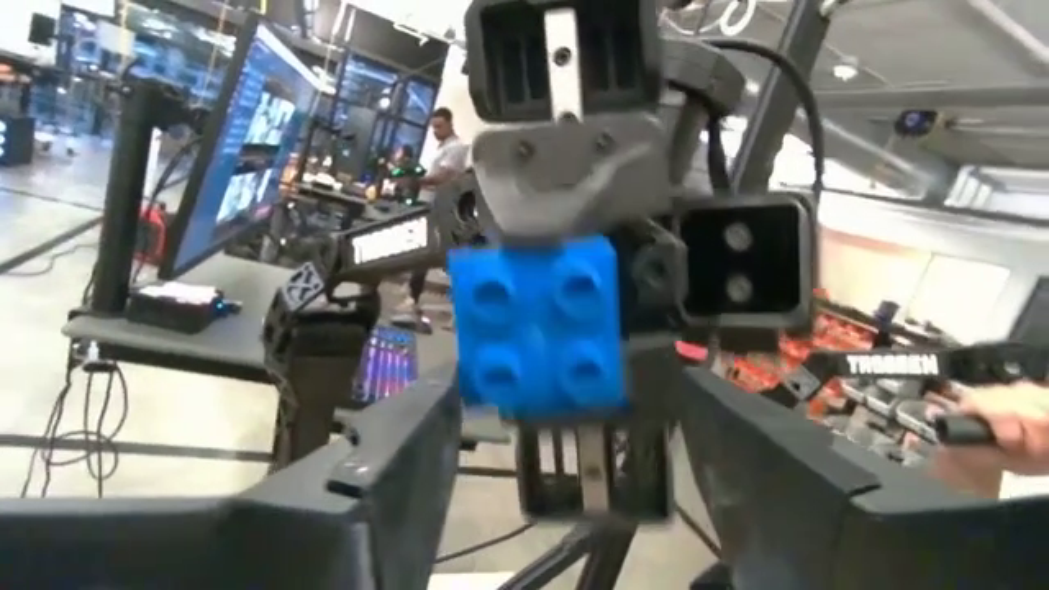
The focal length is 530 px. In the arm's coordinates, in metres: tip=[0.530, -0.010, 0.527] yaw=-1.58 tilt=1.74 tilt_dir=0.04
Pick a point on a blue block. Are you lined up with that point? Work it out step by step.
Blue block: pixel (533, 294)
Where the gripper would land if lowered straight down: (577, 392)
Error right in the image ≈ -0.014 m
Error up in the image ≈ -0.004 m
Image right, in the arm's axes = (cos(yaw), sin(yaw)) = (cos(-1.58), sin(-1.58)) = (-0.009, -1.000)
Image up, in the arm's axes = (-sin(yaw), cos(yaw)) = (1.000, -0.009)
Move = error right × image right + error up × image up = -0.014 × (-0.009, -1.000) + (-0.004) × (1.000, -0.009) = (-0.004, 0.014) m
Goal = tip + move = (0.530, -0.010) + (-0.004, 0.014) = (0.526, 0.004) m
Distance to move = √((-0.004)² + 0.014²) = 0.015 m
Lined up (within 0.02 m)? 0.015 < 0.02, so yes
